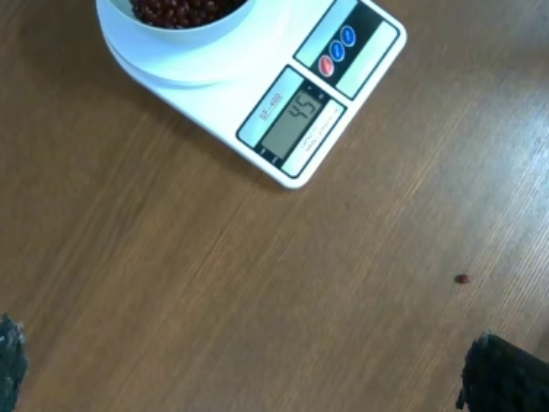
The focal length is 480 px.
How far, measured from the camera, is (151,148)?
364 mm

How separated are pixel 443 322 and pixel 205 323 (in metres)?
0.172

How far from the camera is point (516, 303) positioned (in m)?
0.353

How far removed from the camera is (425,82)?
0.372 meters

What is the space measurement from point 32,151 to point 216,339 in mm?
205

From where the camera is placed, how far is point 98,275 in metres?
0.352

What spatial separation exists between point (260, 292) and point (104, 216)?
13.2cm

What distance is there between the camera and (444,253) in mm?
356

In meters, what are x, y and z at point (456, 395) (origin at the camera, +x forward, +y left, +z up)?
(0.344, -0.128, -0.133)

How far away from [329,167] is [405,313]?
120 mm

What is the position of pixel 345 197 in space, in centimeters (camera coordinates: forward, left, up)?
(36.0, -5.3, 0.6)

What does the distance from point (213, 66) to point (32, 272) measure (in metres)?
0.206

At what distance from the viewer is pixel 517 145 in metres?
0.366

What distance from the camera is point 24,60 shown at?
1.221 ft

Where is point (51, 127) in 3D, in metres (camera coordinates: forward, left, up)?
(0.366, 0.177, 0.062)

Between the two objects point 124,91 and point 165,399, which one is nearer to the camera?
point 165,399

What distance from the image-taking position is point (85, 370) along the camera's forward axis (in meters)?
0.343

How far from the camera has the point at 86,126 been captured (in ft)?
1.200

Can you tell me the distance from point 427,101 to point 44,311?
1.089 ft
